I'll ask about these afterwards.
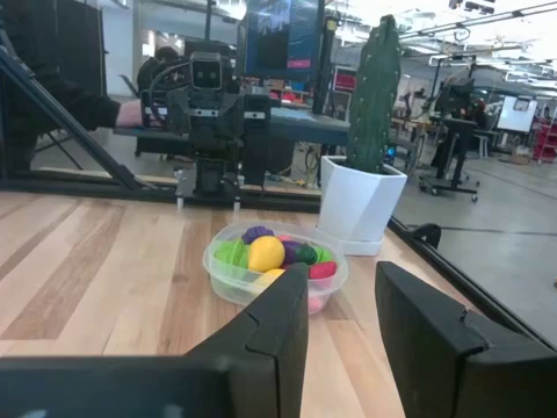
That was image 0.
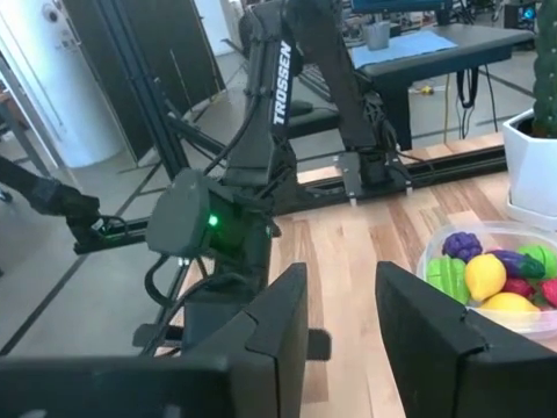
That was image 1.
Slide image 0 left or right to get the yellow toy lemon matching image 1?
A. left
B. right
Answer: B.
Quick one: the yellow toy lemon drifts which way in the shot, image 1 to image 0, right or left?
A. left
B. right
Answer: A.
